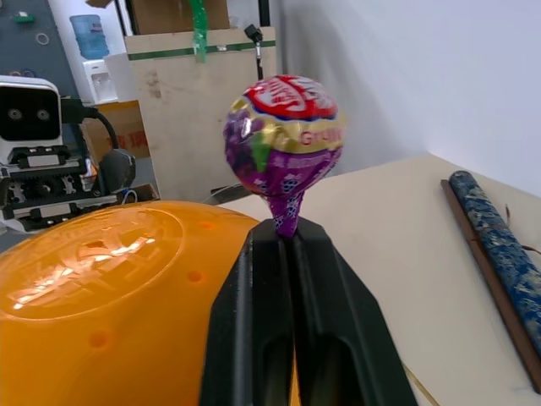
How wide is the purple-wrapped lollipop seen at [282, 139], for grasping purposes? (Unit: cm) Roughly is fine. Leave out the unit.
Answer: 3
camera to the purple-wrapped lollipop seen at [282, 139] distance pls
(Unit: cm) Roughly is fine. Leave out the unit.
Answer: 7
